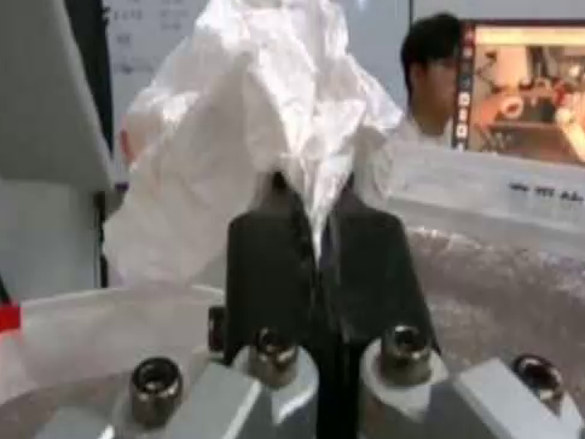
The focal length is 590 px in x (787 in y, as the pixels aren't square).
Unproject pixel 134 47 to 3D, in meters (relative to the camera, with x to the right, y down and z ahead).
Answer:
(-0.710, -0.579, 2.590)

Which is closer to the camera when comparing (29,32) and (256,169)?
(256,169)

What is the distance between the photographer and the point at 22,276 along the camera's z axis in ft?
8.851

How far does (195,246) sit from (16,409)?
0.372ft

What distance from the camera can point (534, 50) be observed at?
1.161 m

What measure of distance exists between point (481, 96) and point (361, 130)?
1.109 meters

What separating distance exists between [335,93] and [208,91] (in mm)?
33

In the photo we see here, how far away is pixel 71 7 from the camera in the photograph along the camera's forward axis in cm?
145.0

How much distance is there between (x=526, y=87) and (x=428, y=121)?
84.1 cm

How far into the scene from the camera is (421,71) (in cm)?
197.2

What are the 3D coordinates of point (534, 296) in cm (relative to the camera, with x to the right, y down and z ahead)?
(7.9, 1.9, 19.7)

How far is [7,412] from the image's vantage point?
0.740 feet

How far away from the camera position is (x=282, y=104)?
0.143 meters

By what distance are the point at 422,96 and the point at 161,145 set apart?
1.910 m

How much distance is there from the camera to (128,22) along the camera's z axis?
2563mm

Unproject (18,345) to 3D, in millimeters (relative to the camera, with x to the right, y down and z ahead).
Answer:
(-113, 39, 237)

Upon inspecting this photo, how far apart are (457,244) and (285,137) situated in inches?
3.86

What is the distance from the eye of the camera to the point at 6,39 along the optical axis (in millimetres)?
1473

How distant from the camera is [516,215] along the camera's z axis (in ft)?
0.697
